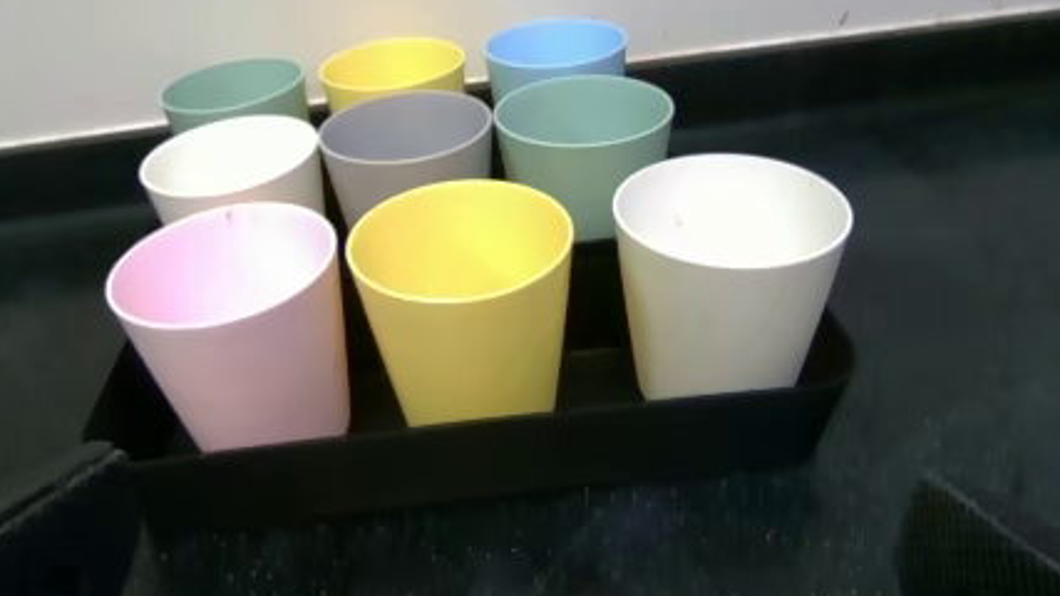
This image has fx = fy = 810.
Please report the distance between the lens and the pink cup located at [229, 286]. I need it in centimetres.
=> 29.3 centimetres
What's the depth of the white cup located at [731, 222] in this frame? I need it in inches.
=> 11.2 inches
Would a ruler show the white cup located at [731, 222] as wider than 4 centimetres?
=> yes
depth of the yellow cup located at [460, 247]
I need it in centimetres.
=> 29.4 centimetres
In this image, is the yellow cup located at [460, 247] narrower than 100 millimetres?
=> yes
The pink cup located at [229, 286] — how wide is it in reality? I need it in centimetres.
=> 6.5 centimetres
